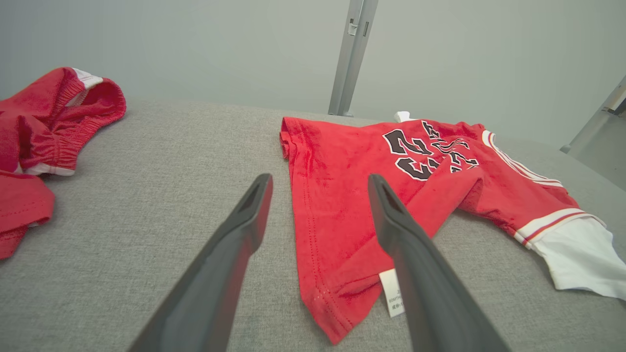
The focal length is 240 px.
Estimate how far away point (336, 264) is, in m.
0.19
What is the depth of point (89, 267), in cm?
15.7
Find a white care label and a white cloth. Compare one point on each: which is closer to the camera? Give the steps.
White care label: at (388, 275), depth ~ 17.5 cm
White cloth: at (574, 247), depth ~ 21.8 cm
Comparison: 17.5 < 21.8
Closer to the camera: white care label
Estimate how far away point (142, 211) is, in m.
0.20
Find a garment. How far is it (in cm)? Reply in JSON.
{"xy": [440, 162], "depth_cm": 31.7}
